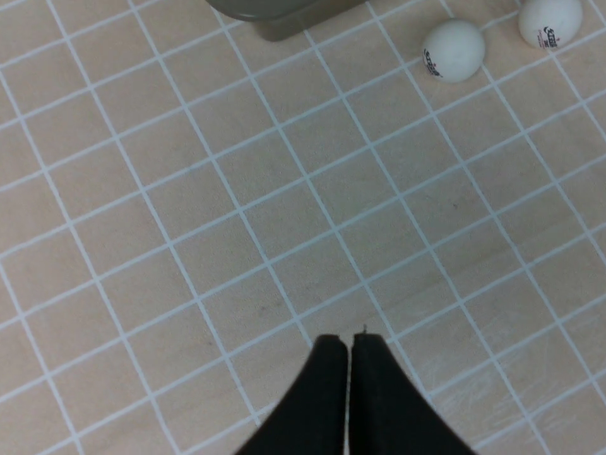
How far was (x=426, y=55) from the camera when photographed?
361 mm

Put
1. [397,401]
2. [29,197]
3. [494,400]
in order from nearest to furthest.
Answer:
1. [397,401]
2. [494,400]
3. [29,197]

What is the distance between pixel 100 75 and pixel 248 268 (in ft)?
0.528

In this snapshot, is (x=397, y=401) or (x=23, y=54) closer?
(x=397, y=401)

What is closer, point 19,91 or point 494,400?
point 494,400

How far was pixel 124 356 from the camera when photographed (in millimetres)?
347

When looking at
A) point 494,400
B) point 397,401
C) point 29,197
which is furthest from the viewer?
point 29,197

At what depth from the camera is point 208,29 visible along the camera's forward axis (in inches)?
15.42

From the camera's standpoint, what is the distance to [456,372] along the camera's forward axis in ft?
1.126

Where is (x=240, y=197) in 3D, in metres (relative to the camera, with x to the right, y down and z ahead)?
(-0.040, -0.019, 0.367)

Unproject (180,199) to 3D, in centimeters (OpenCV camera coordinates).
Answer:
(-7.7, -1.8, 36.7)

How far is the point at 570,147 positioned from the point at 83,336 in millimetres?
332

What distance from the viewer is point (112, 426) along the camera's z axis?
1.109 ft

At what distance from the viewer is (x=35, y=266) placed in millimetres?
359

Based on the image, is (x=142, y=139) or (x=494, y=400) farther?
(x=142, y=139)

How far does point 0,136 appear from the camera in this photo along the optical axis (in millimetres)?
376

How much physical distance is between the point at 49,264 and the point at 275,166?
15.0 centimetres

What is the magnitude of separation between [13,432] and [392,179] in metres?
0.271

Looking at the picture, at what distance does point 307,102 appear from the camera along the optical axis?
0.380m

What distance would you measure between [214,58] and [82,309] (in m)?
0.182

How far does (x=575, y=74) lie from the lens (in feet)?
1.260

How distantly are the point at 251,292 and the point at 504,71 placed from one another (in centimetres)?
22.6

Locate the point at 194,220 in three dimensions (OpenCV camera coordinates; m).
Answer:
(-0.068, -0.005, 0.364)
